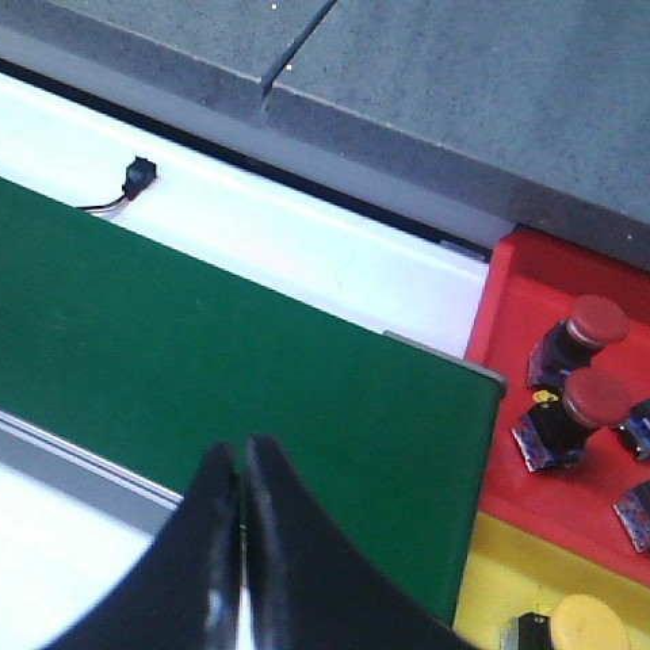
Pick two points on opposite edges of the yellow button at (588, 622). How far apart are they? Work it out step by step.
Real span ≈ 3.5 cm
Edges: (550, 622), (622, 622)
Span in pixels = 622 - 550 = 72 px
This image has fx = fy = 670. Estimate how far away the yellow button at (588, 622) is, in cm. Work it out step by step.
Depth = focal length × real span / span in pixels = 670 × 3.5 / 72 = 32.6 cm
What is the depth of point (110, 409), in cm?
36.2
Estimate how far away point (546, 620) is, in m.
0.34
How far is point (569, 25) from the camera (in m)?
0.63
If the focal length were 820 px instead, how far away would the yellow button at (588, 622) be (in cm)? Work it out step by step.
Depth = focal length × real span / span in pixels = 820 × 3.5 / 72 = 39.9 cm
